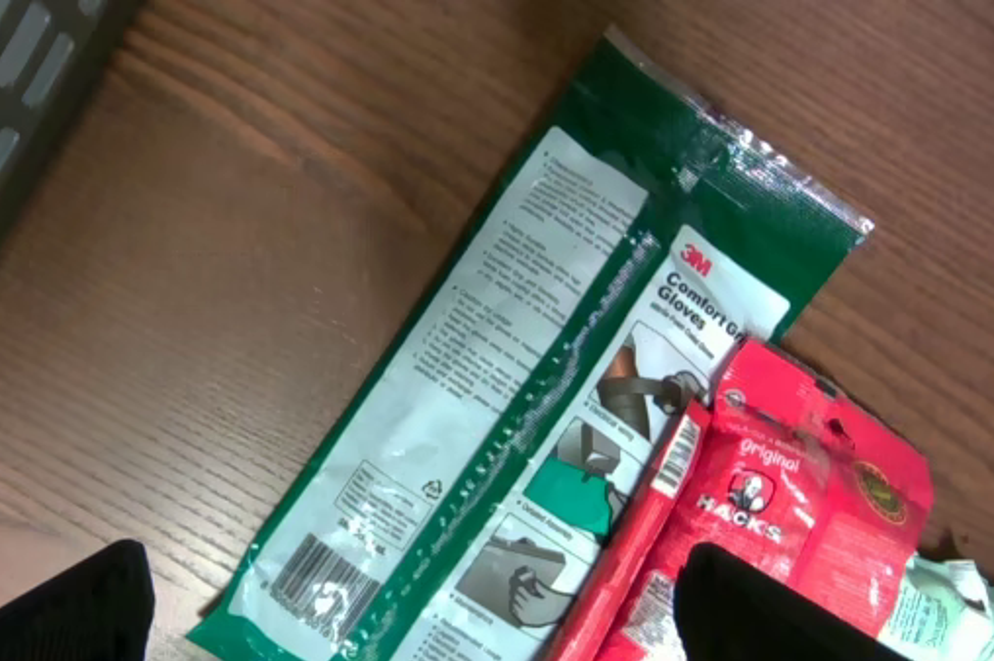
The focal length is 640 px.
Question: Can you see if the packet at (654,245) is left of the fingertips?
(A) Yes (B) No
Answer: B

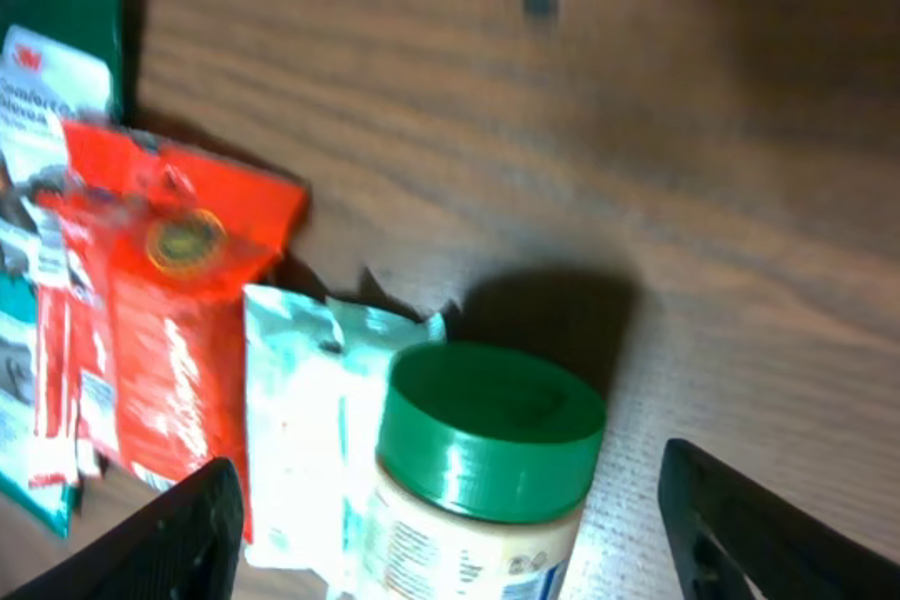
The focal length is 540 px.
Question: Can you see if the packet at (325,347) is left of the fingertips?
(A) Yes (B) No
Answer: A

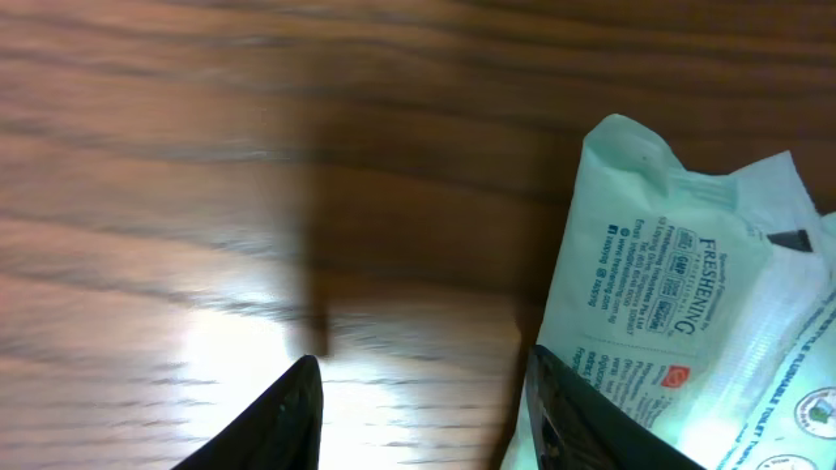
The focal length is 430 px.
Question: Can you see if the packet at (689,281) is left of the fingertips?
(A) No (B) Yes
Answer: A

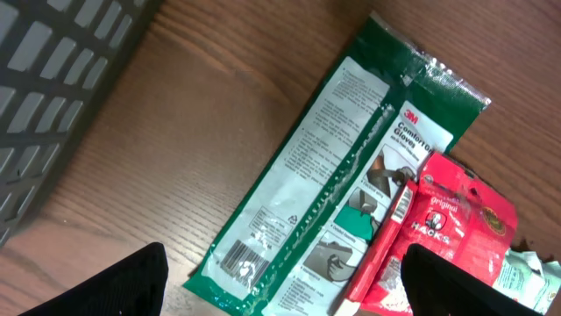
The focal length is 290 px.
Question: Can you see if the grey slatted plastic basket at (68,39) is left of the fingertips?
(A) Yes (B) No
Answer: A

